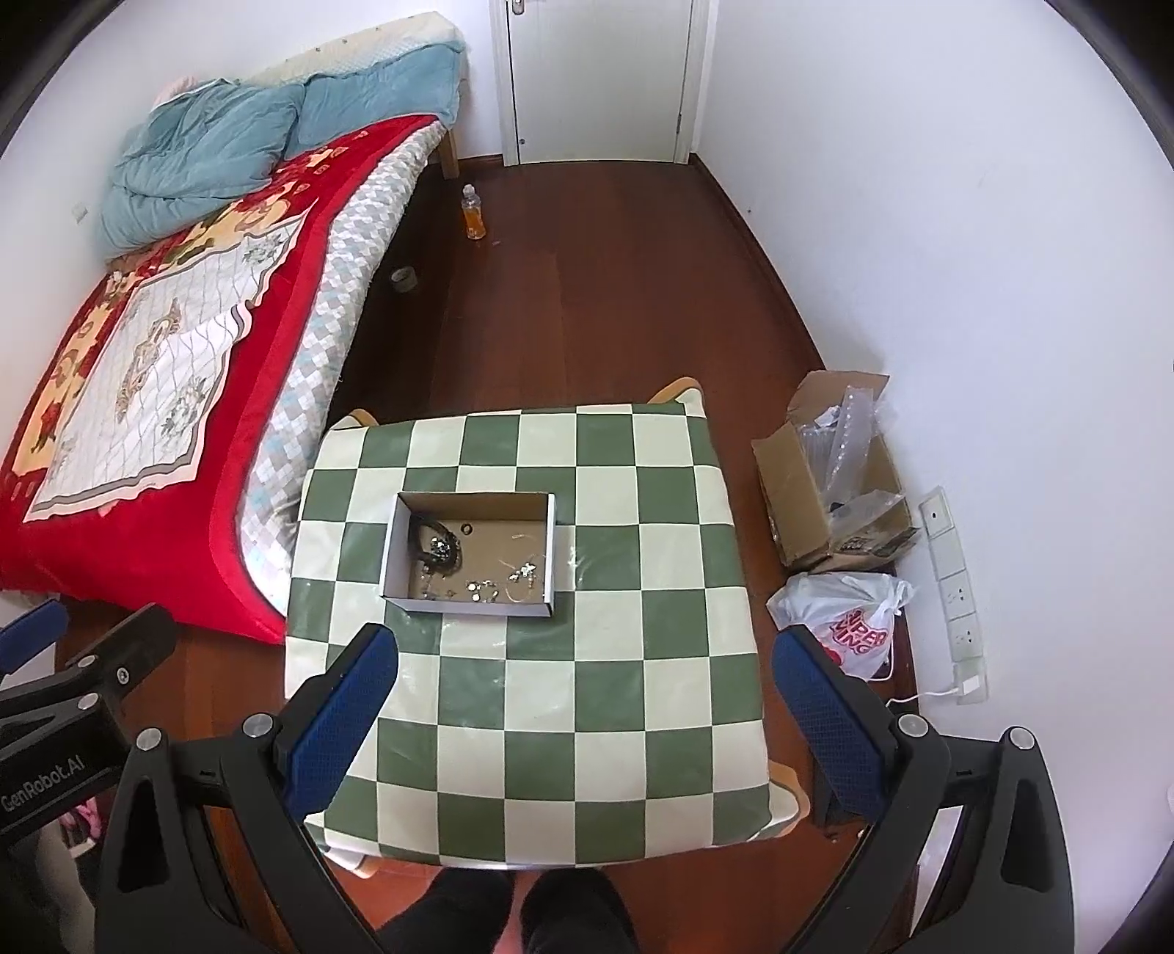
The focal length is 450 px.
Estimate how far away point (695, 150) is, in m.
1.767
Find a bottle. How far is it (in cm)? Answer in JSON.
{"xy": [475, 223], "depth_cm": 143.7}
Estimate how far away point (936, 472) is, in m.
0.726
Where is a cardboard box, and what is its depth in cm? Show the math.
Position in the image: (511, 528)
Edge pixels: (384, 552), (552, 555)
Span in the image = √((552 − 384)² + (555 − 552)²) = 168 px
Real span ≈ 19.3 cm
Depth = focal length × real span ÷ span in the image = 450 × 19.3 ÷ 168 = 51.7 cm
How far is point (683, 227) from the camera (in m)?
1.559
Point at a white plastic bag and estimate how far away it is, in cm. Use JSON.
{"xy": [850, 610], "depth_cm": 74.8}
